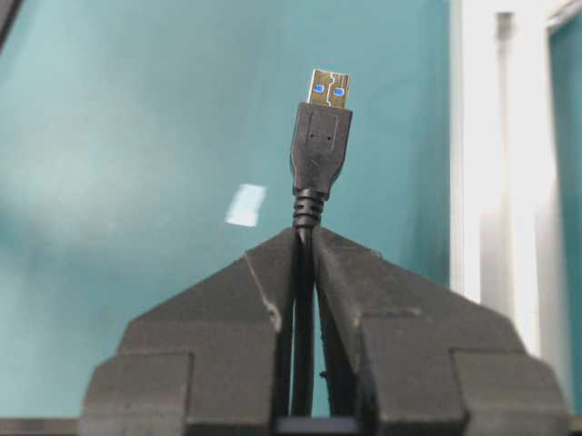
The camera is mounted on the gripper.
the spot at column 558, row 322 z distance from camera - 0.20 m.
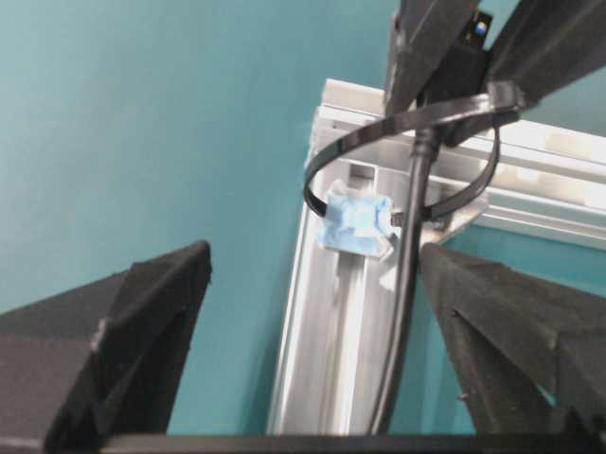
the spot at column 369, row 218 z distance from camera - 0.18 m.
